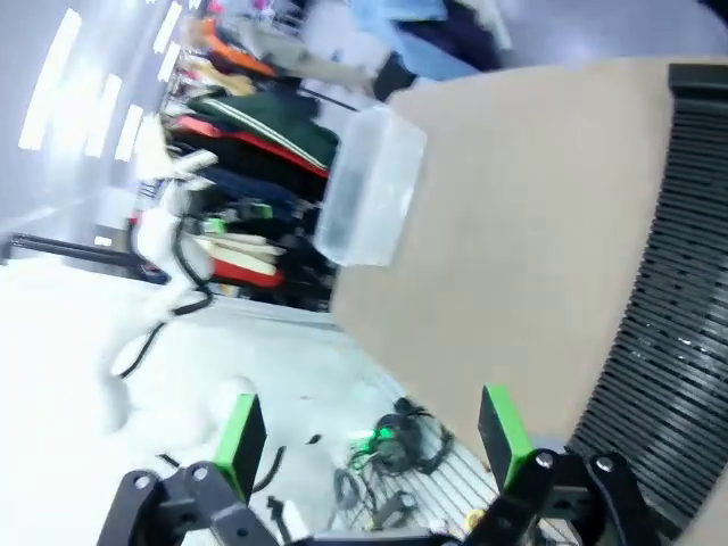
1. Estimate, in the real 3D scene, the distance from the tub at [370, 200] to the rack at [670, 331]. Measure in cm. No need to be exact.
56 centimeters.
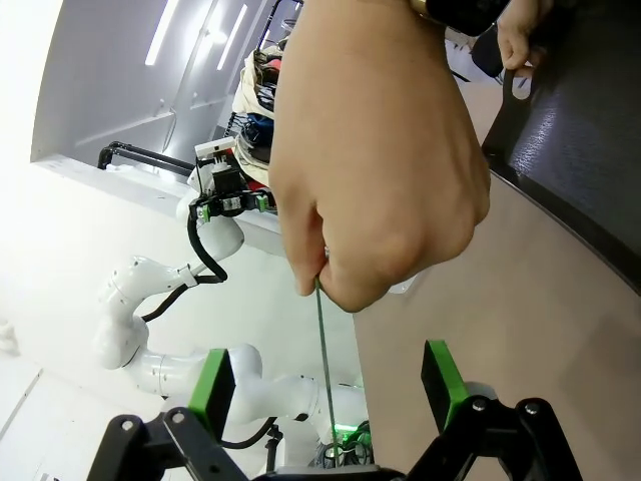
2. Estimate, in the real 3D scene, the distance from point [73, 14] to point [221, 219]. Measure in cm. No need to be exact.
177 centimeters.
